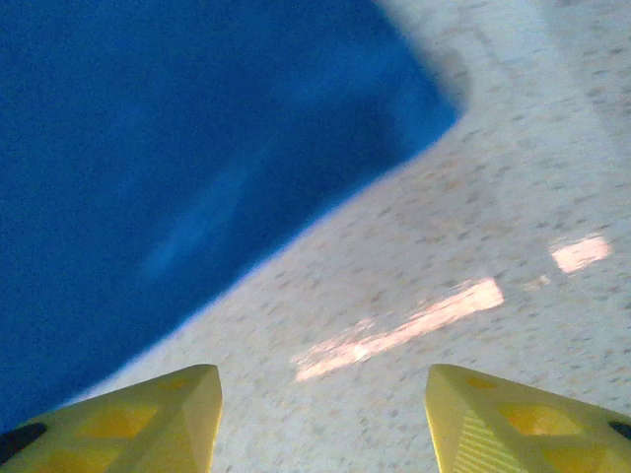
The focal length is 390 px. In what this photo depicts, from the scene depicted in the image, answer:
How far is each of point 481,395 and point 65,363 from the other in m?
0.270

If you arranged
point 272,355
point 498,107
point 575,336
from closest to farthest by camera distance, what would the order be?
point 498,107 → point 575,336 → point 272,355

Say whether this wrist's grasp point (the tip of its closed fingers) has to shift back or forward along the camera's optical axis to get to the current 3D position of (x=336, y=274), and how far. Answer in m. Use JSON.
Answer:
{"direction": "forward", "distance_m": 0.091}

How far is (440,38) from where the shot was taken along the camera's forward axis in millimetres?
140

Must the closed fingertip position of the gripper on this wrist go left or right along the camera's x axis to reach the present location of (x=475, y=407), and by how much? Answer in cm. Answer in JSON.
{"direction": "right", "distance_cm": 2.6}

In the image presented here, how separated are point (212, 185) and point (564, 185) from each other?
0.485ft

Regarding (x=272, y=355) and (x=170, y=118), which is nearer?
(x=170, y=118)

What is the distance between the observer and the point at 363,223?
17.2 centimetres

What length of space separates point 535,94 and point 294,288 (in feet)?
0.427

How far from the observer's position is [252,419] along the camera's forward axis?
23.1cm

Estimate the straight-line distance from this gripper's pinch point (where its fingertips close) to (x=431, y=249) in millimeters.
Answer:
95

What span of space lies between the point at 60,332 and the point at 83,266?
5.7 centimetres

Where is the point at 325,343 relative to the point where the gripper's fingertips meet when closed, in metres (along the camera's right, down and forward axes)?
(0.003, 0.018, 0.106)

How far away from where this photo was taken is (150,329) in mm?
222

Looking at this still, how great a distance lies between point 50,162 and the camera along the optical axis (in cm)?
19.9

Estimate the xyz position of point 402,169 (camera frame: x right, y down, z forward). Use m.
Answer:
(0.035, -0.029, 0.160)

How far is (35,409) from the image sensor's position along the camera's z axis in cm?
28.3

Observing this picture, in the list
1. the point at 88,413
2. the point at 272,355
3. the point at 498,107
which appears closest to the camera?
the point at 88,413

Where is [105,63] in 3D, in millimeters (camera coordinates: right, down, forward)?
(-95, -80, 172)

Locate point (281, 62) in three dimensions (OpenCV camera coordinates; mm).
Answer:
(-14, -72, 155)

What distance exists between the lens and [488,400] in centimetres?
7.0

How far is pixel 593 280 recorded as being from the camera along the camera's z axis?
0.511 ft

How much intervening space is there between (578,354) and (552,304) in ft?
0.089

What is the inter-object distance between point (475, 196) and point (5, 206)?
24.8 centimetres

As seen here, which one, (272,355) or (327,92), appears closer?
(327,92)

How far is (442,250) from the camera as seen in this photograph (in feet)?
0.549

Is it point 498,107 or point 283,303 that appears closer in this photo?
point 498,107
